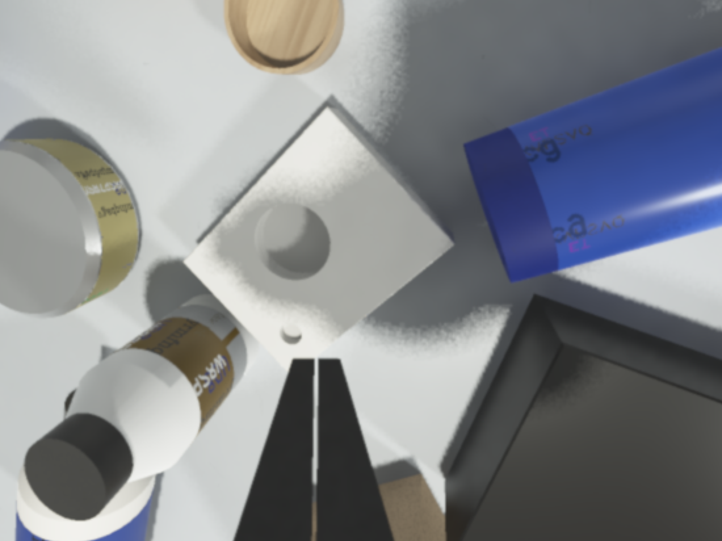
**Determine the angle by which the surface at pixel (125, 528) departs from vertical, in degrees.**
19

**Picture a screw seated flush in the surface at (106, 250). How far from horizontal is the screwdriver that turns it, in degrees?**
1

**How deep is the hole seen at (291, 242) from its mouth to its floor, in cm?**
1.0

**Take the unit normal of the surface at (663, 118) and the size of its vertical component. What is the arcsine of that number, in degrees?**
57

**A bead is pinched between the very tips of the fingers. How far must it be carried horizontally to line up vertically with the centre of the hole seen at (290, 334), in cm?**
3.2

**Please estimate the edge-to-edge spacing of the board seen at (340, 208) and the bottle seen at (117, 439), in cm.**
0.6

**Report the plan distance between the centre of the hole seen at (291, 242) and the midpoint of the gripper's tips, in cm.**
3.6

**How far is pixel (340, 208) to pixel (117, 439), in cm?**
11.3

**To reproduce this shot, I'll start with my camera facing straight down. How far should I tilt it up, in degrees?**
20

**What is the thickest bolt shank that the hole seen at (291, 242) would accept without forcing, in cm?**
3.4

